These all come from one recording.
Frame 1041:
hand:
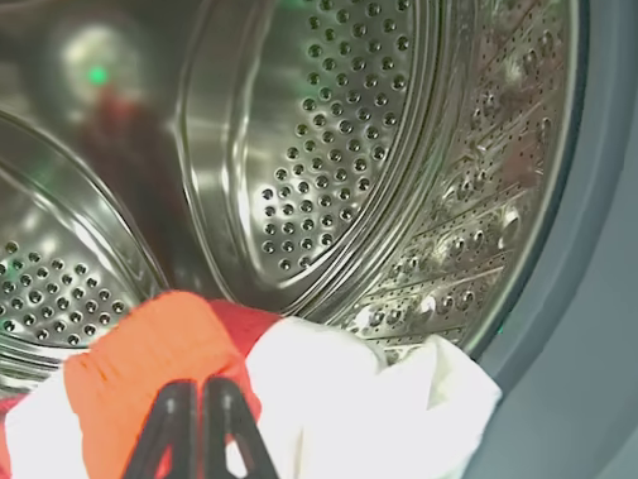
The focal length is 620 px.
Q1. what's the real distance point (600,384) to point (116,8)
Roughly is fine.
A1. Around 0.36m

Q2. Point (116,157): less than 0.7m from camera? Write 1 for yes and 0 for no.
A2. 1

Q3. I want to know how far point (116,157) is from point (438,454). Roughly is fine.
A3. Around 0.33m

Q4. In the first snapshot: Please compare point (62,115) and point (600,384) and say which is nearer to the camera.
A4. Point (600,384)

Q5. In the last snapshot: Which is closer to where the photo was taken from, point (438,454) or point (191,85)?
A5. Point (438,454)

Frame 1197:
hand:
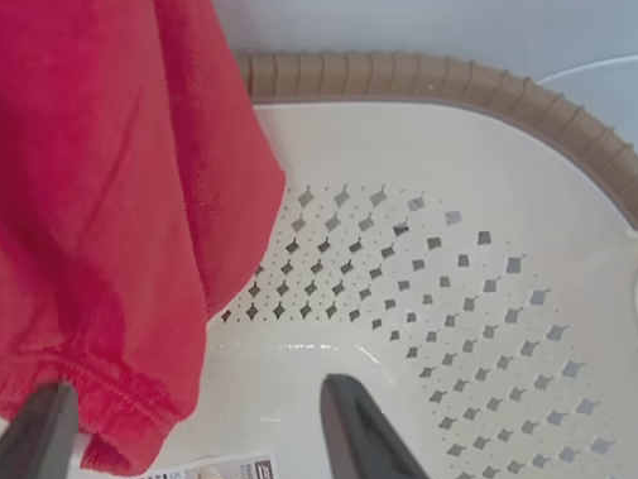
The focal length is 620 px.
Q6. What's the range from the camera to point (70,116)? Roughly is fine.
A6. Around 0.10m

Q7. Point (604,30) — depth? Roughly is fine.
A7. Around 0.18m

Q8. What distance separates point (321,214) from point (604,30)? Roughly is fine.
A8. Around 0.09m

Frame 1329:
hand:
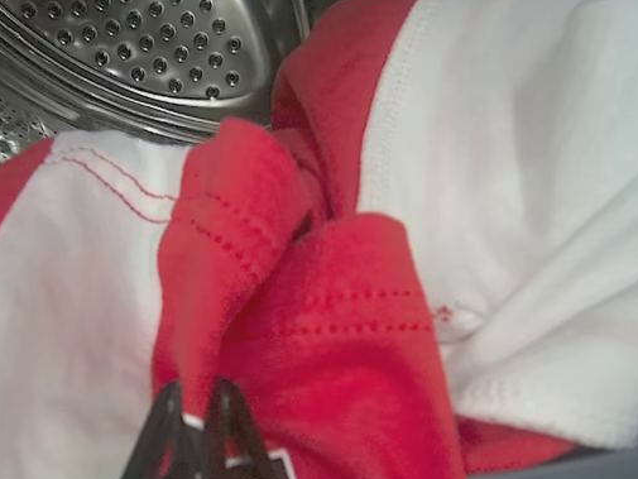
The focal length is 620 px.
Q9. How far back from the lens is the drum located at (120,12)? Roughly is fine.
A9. Around 0.39m

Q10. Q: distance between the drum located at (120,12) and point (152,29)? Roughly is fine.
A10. Around 0.02m

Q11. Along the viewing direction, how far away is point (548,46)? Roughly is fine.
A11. Around 0.12m

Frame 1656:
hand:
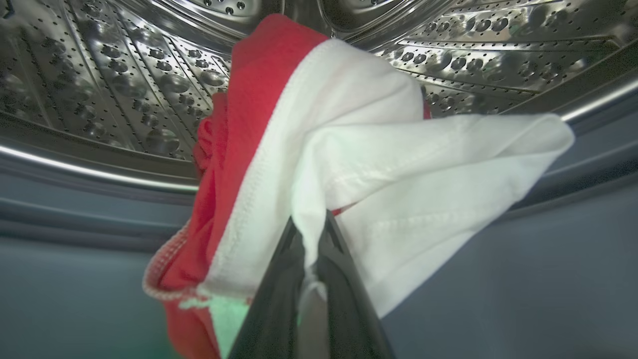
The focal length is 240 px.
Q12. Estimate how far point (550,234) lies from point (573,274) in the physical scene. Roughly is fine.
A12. Around 0.03m

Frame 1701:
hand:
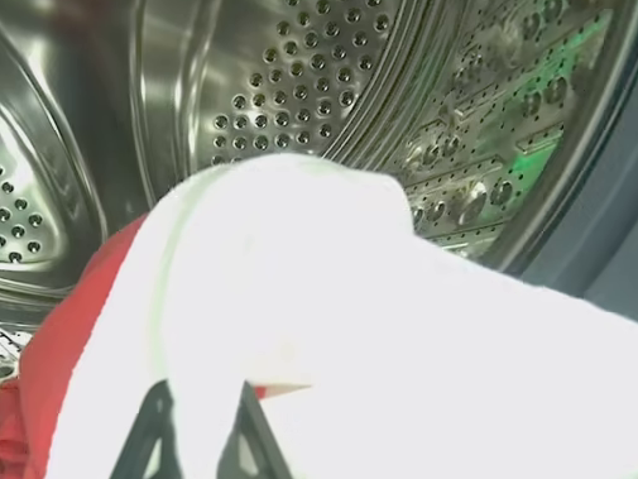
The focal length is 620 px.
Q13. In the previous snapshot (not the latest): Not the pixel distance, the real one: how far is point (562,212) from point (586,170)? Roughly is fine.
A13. Around 0.04m

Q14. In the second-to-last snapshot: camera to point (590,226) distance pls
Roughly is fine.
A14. Around 0.17m

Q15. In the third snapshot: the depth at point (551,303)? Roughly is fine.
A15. Around 0.10m

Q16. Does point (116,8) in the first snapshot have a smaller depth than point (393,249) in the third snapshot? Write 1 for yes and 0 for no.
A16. 0

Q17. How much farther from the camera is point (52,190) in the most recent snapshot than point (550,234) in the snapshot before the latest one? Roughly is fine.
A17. 0.22m

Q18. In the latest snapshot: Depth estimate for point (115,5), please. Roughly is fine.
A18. Around 0.37m

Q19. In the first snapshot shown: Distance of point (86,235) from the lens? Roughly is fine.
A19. Around 0.45m

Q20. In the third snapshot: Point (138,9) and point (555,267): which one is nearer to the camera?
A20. Point (555,267)

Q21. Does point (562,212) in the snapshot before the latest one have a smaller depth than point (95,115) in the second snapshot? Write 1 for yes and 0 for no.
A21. 0

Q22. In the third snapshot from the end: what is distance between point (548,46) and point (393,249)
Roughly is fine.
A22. Around 0.05m

